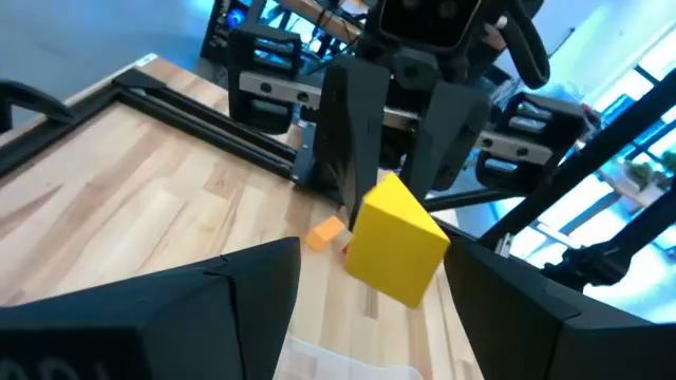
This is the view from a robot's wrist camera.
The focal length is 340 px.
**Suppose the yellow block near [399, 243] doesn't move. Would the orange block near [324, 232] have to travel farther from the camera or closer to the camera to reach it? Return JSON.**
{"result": "closer"}

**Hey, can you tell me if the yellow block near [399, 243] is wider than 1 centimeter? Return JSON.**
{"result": true}

